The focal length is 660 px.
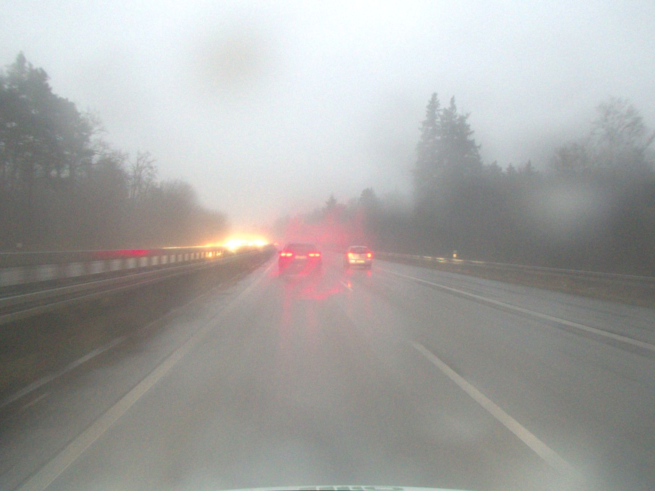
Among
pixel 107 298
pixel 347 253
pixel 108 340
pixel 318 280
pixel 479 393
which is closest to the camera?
pixel 479 393

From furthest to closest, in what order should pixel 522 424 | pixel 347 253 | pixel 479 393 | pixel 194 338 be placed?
pixel 347 253 > pixel 194 338 > pixel 479 393 > pixel 522 424

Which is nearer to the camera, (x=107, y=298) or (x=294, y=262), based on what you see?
(x=107, y=298)

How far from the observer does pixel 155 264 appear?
58.5 feet

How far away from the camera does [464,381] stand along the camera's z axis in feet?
25.1

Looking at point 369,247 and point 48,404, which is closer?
point 48,404

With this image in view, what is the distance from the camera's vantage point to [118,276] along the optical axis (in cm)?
1454

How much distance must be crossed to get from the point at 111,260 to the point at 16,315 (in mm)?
5616

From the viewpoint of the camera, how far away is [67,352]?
7510 mm

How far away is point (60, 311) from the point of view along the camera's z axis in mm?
11028

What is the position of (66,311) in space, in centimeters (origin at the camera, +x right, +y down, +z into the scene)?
(-439, 105, 1106)

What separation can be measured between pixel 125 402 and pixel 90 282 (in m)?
6.64

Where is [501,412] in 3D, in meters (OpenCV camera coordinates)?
(1.64, 1.50, 6.26)

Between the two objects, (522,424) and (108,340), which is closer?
(522,424)

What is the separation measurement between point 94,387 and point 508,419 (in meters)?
4.37

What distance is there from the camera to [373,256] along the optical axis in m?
41.7

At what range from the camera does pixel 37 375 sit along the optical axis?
22.9ft

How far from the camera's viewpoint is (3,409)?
18.5 feet

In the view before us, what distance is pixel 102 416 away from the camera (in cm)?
581

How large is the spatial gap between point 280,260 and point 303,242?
1.17 metres

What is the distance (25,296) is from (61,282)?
1595 millimetres

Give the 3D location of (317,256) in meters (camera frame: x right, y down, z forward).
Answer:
(-0.43, 0.42, 26.98)

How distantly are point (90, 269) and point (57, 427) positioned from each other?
7.36 m
